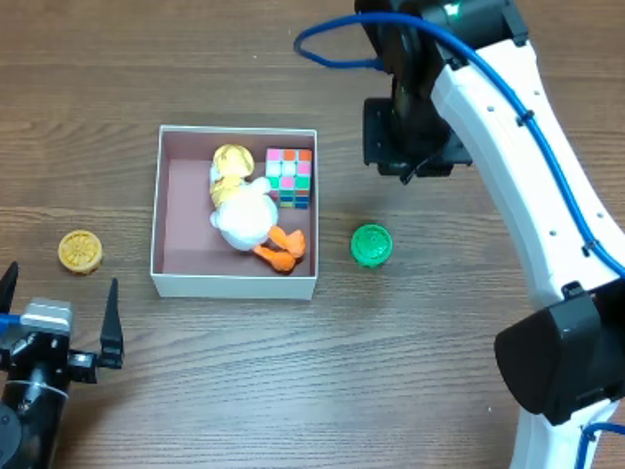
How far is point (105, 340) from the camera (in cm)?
70.0
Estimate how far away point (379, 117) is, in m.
0.70
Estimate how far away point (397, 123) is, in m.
0.66
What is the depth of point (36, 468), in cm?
65.8
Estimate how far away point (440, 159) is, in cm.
68.7
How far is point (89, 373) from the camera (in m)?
0.70
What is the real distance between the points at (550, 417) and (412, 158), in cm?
26.2
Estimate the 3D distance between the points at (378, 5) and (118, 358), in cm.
40.1
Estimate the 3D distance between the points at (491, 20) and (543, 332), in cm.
21.8
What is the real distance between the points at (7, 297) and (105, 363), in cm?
11.7
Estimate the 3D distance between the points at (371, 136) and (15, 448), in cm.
40.7
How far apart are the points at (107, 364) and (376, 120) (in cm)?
35.7
